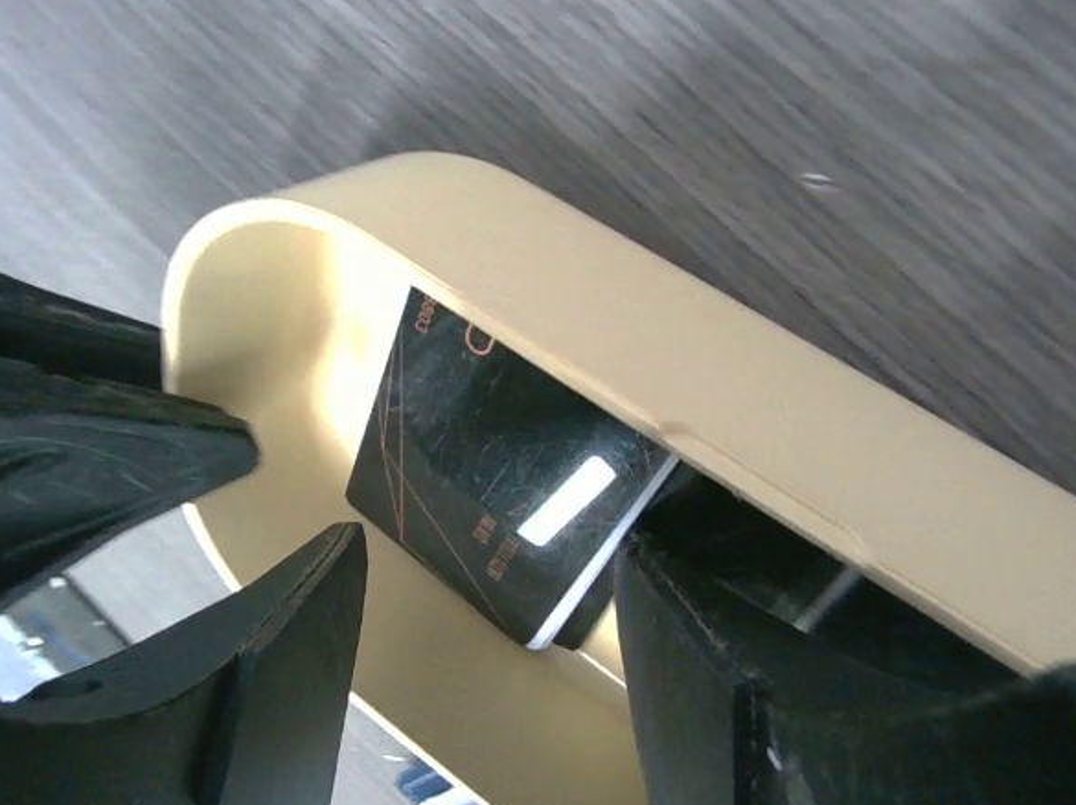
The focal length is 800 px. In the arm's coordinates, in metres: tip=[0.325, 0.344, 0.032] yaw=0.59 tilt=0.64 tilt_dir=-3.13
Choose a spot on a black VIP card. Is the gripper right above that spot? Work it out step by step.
Black VIP card: at (503, 480)
Spot straight below the gripper: (502, 525)
Offset right in the picture ~ 0.000 m
Offset up in the picture ~ 0.011 m
Picture right, in the arm's axes = (cos(yaw), sin(yaw)) = (cos(0.59), sin(0.59)) = (0.831, 0.556)
Picture up, in the arm's axes = (-sin(yaw), cos(yaw)) = (-0.556, 0.831)
Move = offset right * picture right + offset up * picture up = 0.000 * (0.831, 0.556) + 0.011 * (-0.556, 0.831) = (-0.006, 0.009) m
New position = tip + move = (0.325, 0.344) + (-0.006, 0.009) = (0.319, 0.353) m
Distance to move = sqrt((-0.006)**2 + 0.009**2) = 0.011 m
Lined up (within 0.02 m)? 0.011 < 0.02, so yes
